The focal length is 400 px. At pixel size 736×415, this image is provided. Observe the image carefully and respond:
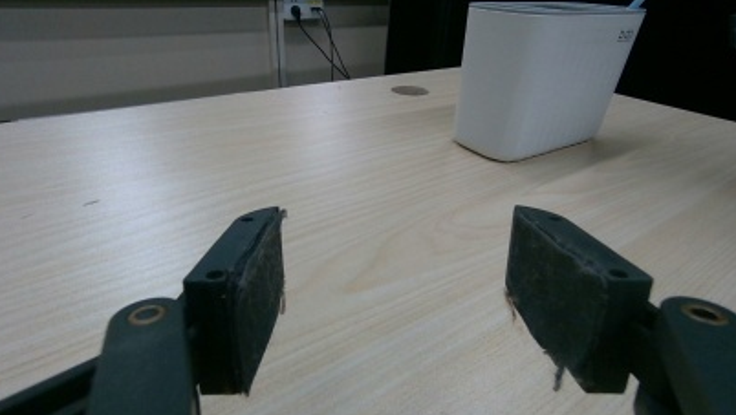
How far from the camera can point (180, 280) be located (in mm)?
186

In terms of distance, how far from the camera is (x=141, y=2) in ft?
4.06

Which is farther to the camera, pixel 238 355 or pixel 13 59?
pixel 13 59

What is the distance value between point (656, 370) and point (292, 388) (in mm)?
115

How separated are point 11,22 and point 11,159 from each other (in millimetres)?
1208

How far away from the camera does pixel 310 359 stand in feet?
0.50

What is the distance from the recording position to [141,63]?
131.3 centimetres

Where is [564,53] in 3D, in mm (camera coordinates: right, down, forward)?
(140, -110, 283)

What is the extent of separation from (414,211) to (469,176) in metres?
0.07

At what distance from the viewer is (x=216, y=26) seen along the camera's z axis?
54.53 inches

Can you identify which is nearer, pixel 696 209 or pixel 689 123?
pixel 696 209

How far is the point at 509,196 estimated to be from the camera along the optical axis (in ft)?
0.91

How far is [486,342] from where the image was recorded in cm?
16.6

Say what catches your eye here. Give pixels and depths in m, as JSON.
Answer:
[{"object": "holder", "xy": [544, 75], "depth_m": 0.285}]

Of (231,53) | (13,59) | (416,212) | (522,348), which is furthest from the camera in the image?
(231,53)

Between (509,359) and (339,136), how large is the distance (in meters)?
0.25

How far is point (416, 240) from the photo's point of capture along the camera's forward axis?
225mm

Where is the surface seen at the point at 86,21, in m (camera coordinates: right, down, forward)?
(-0.855, -0.568, 1.187)
